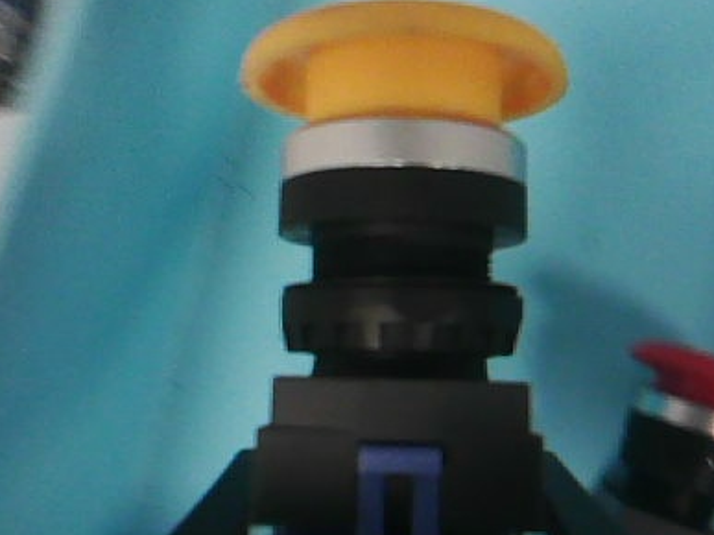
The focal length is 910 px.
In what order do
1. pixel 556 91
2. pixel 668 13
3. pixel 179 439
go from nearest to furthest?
pixel 556 91, pixel 179 439, pixel 668 13

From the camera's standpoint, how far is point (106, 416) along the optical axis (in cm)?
22.0

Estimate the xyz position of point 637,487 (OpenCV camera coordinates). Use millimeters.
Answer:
(65, 51, 207)

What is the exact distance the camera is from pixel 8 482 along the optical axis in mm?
180

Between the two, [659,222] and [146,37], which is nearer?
[146,37]

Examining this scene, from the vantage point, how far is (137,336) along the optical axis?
0.232 metres

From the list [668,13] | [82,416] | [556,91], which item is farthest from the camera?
[668,13]

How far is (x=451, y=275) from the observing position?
0.103 meters

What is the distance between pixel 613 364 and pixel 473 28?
0.538 ft

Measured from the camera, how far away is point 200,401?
0.249 metres

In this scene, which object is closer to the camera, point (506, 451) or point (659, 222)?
point (506, 451)

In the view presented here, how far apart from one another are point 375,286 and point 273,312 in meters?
0.158

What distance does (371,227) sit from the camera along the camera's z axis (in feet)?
0.336

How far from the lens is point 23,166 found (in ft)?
0.549

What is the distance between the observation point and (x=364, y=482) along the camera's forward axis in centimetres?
8.9

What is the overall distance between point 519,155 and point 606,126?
168 millimetres

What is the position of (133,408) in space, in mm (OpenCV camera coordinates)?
(-58, 37, 237)

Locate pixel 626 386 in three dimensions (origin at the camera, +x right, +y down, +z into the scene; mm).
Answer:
(73, 32, 244)

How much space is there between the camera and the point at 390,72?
0.103m

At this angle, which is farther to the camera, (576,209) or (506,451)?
(576,209)

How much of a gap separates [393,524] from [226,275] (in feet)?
0.576

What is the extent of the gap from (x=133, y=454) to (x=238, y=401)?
30 mm
